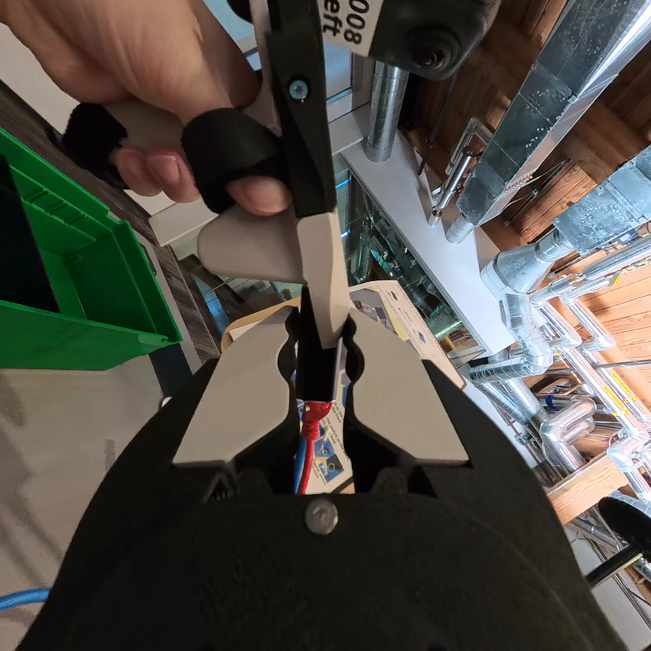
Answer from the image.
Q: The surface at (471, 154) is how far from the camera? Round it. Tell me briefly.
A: Seen from the camera, the surface at (471, 154) lies at a depth of 7 feet.
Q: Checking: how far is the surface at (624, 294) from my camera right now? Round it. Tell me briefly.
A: The camera sees the surface at (624, 294) at a depth of 8 feet.
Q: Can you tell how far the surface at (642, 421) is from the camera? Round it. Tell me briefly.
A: Measured from the camera, the surface at (642, 421) is 8 feet away.
